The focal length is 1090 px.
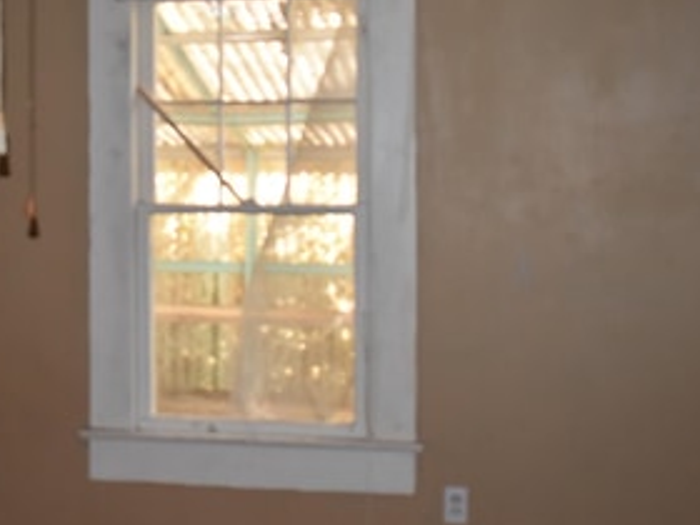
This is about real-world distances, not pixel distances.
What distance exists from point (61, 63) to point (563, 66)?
1629 millimetres

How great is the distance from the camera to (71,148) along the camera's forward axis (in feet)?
11.7

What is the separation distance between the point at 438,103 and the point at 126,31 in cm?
105

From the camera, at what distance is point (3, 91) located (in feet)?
11.8

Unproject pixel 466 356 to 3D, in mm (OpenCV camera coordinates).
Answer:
(357, 290, 3457)

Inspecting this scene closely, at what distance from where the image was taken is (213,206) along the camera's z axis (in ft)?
11.6

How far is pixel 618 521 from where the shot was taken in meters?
3.44

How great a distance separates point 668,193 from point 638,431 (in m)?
0.72

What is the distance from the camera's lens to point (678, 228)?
3.36m

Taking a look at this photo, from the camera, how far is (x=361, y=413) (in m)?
3.51

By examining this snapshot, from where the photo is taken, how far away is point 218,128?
3527 mm

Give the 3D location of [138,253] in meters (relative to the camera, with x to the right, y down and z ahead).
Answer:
(-0.70, -0.03, 3.57)

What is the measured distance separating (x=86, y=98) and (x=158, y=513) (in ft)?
4.60

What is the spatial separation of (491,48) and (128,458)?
177 centimetres

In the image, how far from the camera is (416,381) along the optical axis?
3465mm

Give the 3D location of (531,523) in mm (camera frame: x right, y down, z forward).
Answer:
(551, 801, 3464)

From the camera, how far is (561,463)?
11.3 ft

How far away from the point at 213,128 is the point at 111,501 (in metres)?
1.29
